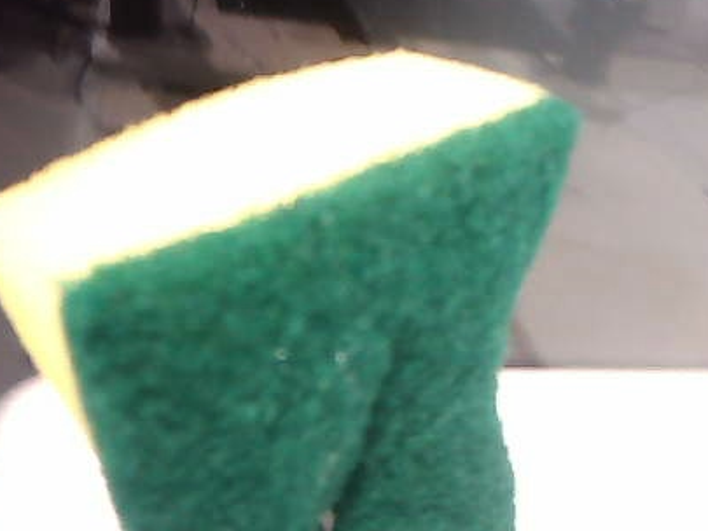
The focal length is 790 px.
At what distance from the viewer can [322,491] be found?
89 mm

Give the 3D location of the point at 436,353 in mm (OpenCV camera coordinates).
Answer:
(9, 10, 91)

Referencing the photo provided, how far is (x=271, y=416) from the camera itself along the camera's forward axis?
0.268 feet

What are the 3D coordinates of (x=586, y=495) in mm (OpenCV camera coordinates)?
(147, 145, 512)

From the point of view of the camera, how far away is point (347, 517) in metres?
0.099

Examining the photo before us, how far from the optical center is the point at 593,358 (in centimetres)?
66.5

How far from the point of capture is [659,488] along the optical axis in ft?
1.736

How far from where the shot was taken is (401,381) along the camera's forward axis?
9.1 cm

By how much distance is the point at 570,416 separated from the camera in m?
0.572

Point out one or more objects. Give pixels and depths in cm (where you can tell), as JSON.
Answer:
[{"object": "sponge", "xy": [305, 365], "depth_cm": 8.2}, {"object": "white table", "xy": [707, 503], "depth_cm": 52.6}, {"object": "glass", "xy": [654, 210]}]

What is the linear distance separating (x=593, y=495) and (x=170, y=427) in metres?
0.486

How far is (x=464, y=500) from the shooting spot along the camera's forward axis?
104 millimetres
